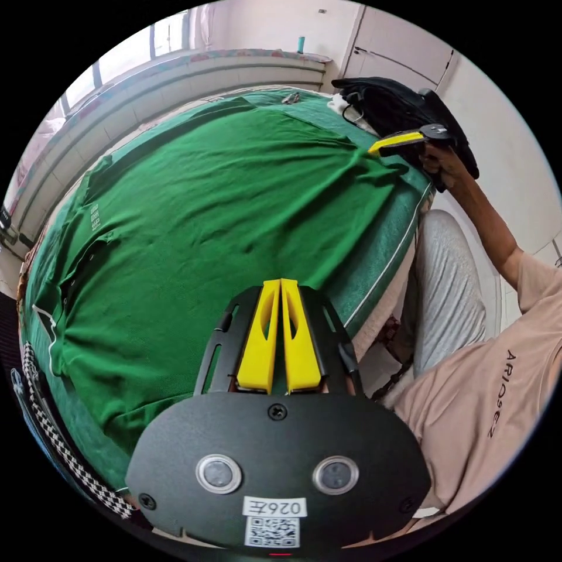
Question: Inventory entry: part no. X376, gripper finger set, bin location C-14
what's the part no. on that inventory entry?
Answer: The part number is X376.

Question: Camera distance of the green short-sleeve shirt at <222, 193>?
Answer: 0.228 m.

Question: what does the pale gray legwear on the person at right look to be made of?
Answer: It looks like a soft woven or knit fabric.

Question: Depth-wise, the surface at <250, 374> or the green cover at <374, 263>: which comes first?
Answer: The surface at <250, 374>.

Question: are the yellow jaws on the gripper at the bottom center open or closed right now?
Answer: They're closed, or very nearly so, with the tips together.

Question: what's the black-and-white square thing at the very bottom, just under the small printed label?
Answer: It's a QR code sticker.

